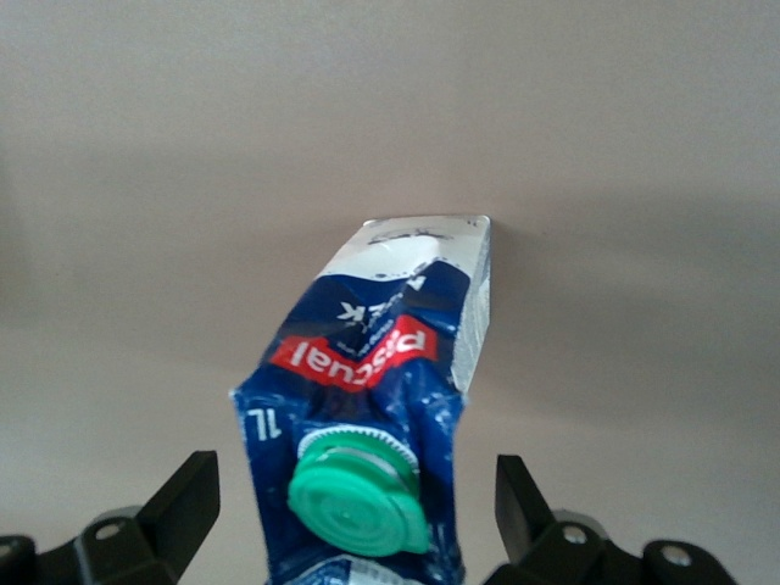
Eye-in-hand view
Prompt: Any idea how wide the green cap @ (354, 494) is? Tell me briefly.
Response: I'd estimate 3.1 centimeters.

Prompt: Estimate the camera's range to the green cap @ (354, 494). Tell me briefly.
Response: That's 10.7 centimeters.

